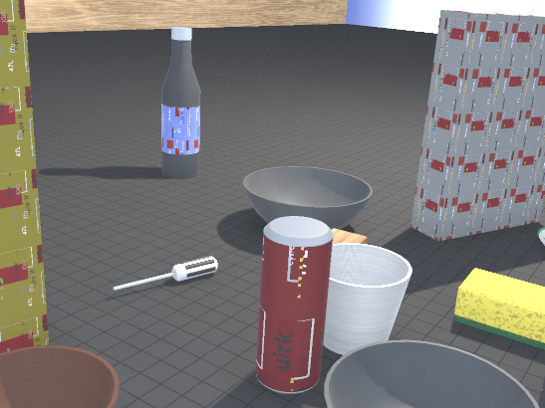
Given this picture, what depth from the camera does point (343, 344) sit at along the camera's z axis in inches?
21.41

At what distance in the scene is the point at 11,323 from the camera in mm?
513

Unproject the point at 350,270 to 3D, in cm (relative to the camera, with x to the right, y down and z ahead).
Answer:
(7.5, 6.4, 59.6)

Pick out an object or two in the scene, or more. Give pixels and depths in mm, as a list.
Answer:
- sponge [508,307]: 580 mm
- cup [363,305]: 518 mm

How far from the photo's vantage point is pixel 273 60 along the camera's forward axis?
254.8 cm

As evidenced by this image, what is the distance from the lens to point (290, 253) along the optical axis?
449 mm

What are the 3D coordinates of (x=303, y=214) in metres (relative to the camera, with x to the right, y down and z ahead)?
(0.037, 0.012, 0.745)

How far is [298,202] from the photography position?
884 millimetres

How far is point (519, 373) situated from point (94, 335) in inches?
14.76

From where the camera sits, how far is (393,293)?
0.52 meters

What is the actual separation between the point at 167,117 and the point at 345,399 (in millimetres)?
622

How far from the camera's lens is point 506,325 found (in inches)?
23.07

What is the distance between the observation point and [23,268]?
0.51m
